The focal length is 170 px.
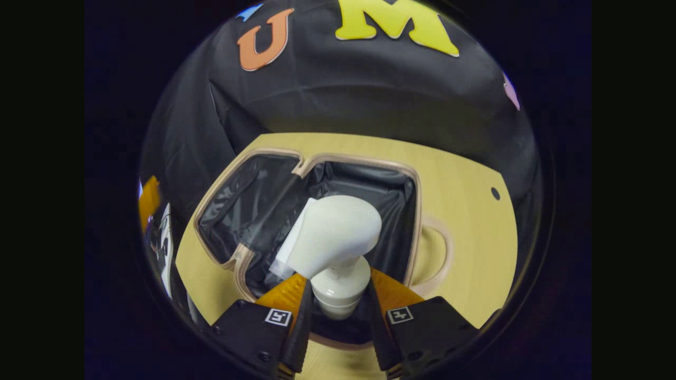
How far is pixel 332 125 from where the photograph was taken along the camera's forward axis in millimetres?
567

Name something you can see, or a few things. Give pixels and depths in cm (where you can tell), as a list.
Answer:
- white pump bottle (338,285): 10.8 cm
- tube (294,254): 8.2 cm
- suitcase (417,211)
- light wooden table (475,237): 25.3 cm

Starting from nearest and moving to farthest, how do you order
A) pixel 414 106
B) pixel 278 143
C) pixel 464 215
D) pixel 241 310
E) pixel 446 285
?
pixel 241 310 < pixel 446 285 < pixel 464 215 < pixel 414 106 < pixel 278 143

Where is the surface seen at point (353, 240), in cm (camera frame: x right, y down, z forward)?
(0.8, 1.8, 7.8)

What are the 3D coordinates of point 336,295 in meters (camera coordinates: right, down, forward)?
(0.000, 0.071, 0.106)

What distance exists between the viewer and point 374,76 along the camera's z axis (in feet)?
1.233

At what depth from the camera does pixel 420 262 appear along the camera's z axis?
264 millimetres

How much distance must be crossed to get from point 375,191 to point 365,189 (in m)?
0.021

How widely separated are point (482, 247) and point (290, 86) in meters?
0.701

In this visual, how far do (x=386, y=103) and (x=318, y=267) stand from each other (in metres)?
0.568

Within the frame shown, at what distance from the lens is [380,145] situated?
0.477 metres

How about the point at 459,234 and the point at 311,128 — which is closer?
the point at 459,234

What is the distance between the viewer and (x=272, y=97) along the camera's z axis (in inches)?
17.33

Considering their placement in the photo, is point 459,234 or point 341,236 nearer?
point 341,236

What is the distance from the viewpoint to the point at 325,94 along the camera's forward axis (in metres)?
0.457

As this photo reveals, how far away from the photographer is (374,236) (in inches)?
3.18

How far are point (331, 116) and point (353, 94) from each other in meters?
0.124

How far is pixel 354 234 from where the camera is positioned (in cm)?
7.9
